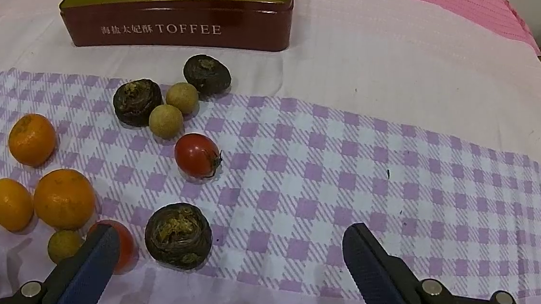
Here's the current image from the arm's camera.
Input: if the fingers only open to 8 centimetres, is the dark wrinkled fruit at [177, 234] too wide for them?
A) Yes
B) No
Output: B
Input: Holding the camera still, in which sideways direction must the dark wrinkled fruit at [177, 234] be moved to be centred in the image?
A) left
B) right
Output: B
